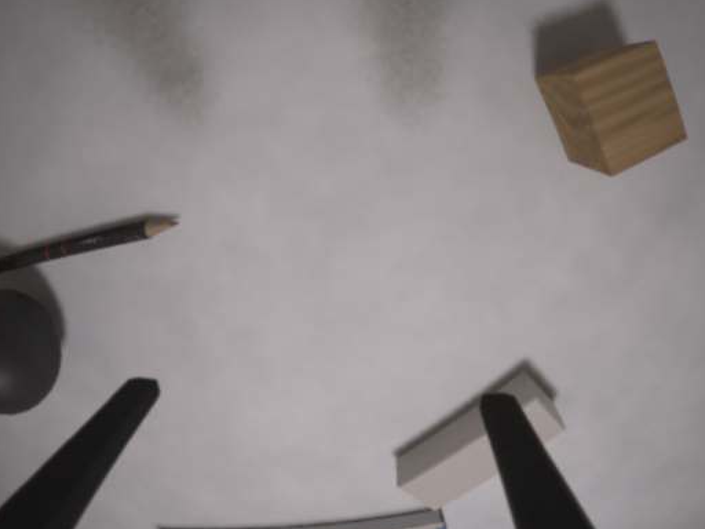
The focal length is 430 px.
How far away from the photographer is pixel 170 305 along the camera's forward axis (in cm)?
19.2

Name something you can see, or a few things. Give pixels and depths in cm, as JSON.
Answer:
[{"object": "ball", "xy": [4, 351], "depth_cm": 14.9}, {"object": "pencil", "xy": [79, 245], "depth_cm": 17.5}, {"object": "block", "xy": [613, 108], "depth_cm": 11.6}]

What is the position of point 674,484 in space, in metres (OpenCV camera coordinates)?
(0.241, 0.162, 0.228)

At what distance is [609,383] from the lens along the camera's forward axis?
196 millimetres

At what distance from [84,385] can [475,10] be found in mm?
278

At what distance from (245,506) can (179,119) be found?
233mm

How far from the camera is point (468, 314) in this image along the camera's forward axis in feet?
0.608

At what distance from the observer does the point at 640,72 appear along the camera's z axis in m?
0.110

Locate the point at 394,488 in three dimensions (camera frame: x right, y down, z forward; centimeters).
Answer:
(2.5, 13.2, 22.9)

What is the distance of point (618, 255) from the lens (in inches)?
6.72

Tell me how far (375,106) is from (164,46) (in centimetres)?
9.1

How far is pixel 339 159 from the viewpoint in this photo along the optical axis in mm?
164

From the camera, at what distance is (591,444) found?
0.212 meters

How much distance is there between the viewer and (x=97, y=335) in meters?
0.202

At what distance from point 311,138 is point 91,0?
12.3cm
